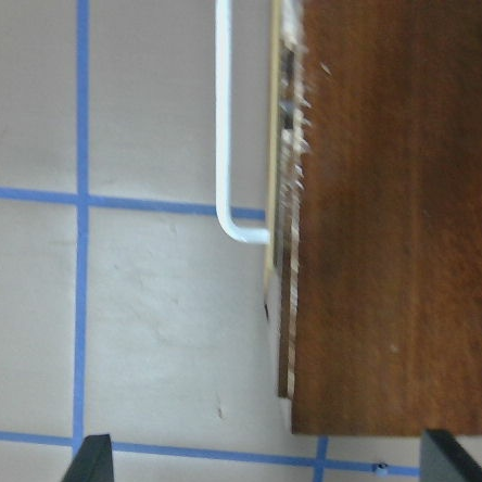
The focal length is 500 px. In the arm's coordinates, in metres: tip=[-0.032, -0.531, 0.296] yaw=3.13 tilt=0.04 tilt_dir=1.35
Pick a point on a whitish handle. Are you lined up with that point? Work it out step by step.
Whitish handle: at (255, 236)
Going straight down, the gripper lands at: (241, 275)
Offset right in the image: about 0.007 m
Offset up in the image: about 0.050 m
Image right, in the arm's axes = (cos(yaw), sin(yaw)) = (cos(3.13), sin(3.13)) = (-1.000, 0.012)
Image up, in the arm's axes = (-sin(yaw), cos(yaw)) = (-0.012, -1.000)
Move = offset right * image right + offset up * image up = 0.007 * (-1.000, 0.012) + 0.050 * (-0.012, -1.000) = (-0.008, -0.050) m
Target = tip + move = (-0.032, -0.531) + (-0.008, -0.050) = (-0.040, -0.581) m
Distance to move = sqrt((-0.008)^2 + (-0.050)^2) = 0.051 m
Lined up (within 0.02 m)? 0.051 >= 0.02, so no
